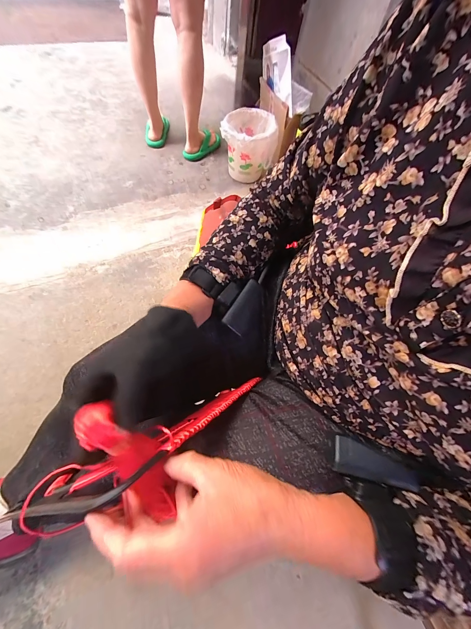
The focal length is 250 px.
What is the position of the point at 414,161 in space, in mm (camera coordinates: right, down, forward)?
(121, -103, 172)

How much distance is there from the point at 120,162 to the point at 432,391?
58.22 inches

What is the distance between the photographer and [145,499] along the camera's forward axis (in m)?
0.226

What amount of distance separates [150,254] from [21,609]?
3.201 ft

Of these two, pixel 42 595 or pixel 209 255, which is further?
pixel 42 595

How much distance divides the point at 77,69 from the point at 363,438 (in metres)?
2.238

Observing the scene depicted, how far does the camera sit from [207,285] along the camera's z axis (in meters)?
0.302

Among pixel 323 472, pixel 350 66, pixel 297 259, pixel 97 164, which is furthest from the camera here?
pixel 97 164

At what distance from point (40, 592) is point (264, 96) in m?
1.776

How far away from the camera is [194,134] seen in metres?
1.190

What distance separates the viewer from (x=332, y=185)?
9.14 inches

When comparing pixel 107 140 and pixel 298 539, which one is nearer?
pixel 298 539

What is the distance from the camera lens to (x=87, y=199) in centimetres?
111.5

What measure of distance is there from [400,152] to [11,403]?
3.172 ft

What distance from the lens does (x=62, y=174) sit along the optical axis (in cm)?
113.8

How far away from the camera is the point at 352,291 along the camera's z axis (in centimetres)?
21.2

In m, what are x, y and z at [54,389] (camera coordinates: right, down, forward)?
(-0.520, 0.214, 0.727)

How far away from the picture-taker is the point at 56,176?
1140 mm

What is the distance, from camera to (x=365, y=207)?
20.2 centimetres

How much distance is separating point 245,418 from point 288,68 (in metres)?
1.272

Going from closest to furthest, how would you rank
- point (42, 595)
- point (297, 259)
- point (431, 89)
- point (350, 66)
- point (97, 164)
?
1. point (431, 89)
2. point (297, 259)
3. point (42, 595)
4. point (350, 66)
5. point (97, 164)

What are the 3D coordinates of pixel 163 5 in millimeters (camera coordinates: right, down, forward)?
(-410, -1755, 1440)

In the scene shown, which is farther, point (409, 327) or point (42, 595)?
point (42, 595)
